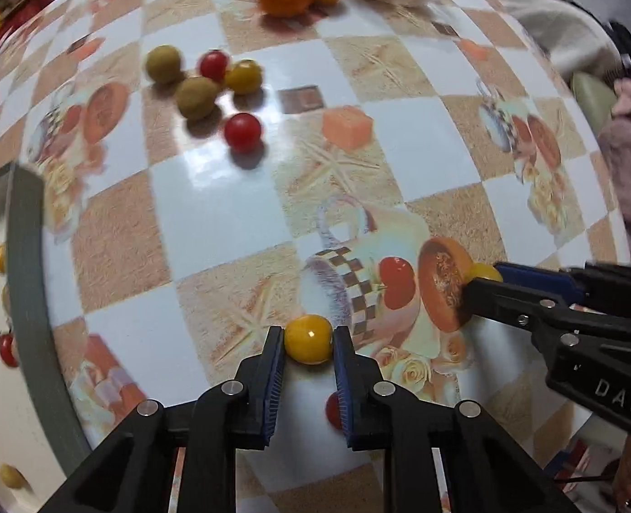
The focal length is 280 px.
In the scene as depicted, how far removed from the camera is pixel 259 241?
130 millimetres

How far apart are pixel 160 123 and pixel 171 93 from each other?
0.90 inches

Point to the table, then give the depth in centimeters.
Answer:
[225, 206], 13.0 centimeters

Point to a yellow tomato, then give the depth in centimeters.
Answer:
[308, 339], 11.2 centimeters

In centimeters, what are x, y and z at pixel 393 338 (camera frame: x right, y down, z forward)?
(3.9, 4.1, 13.3)

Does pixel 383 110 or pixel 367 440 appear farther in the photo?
pixel 383 110

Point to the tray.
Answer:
(25, 270)

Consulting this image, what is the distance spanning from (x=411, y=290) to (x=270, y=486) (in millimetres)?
135

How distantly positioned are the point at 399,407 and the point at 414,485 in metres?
0.026

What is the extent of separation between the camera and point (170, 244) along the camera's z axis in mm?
125

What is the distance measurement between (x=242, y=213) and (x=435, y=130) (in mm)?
125

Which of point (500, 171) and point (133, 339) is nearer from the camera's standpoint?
point (133, 339)

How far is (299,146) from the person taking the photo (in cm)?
13.8

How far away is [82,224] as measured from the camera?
0.119m

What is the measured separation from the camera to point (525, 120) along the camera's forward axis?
0.543 feet

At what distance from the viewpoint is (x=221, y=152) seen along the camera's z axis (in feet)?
0.437

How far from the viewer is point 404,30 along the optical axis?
6.35 inches

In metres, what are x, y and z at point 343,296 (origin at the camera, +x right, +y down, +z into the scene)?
(0.013, 0.019, 0.132)

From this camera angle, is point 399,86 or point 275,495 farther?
point 399,86

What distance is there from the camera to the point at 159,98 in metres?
0.133
